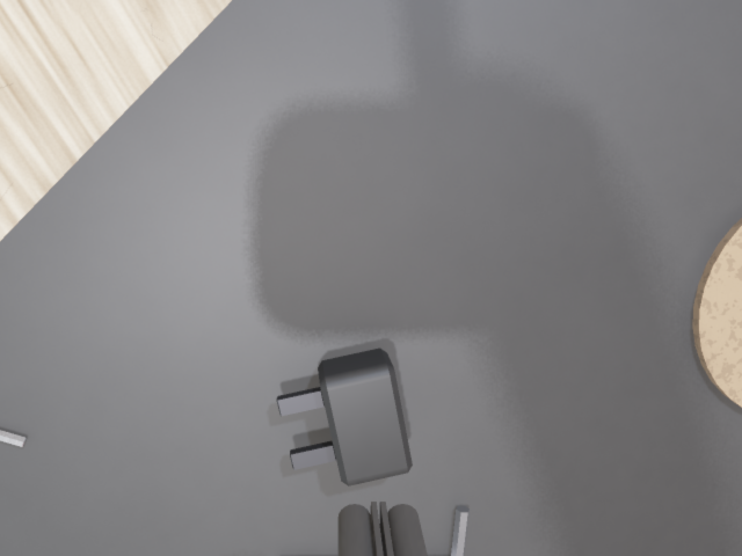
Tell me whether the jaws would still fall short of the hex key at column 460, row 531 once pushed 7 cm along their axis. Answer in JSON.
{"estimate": true}
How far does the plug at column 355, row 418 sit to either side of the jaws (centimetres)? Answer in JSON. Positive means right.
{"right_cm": -0.1}
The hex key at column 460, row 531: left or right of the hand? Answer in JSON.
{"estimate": "right"}
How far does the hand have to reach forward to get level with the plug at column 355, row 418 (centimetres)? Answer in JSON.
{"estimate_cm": 9.1}
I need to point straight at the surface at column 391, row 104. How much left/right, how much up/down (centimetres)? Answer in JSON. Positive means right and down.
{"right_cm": 1.2, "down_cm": -8.8}
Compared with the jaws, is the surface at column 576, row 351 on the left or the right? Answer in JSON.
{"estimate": "right"}
